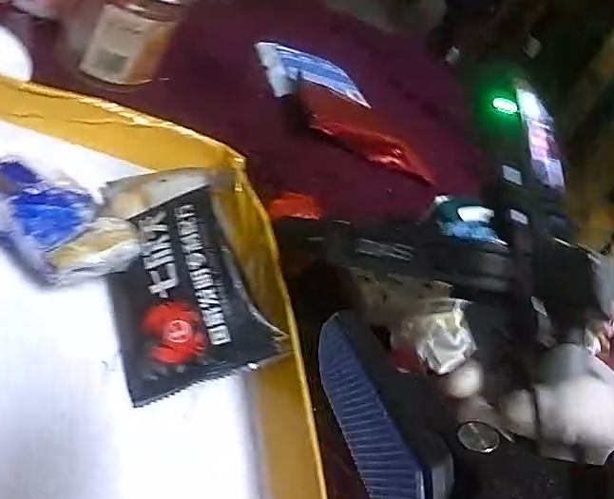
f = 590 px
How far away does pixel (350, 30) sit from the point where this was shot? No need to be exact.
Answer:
about 79 cm
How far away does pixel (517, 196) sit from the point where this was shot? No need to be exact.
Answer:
about 24 cm
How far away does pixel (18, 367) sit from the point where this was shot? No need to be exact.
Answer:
about 22 cm
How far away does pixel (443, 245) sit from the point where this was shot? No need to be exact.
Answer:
about 24 cm
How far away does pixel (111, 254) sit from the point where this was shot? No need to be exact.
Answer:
about 25 cm
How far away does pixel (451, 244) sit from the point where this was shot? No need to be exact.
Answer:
about 24 cm
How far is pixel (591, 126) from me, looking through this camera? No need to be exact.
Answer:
about 223 cm
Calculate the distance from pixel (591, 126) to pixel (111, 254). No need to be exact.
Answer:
about 242 cm
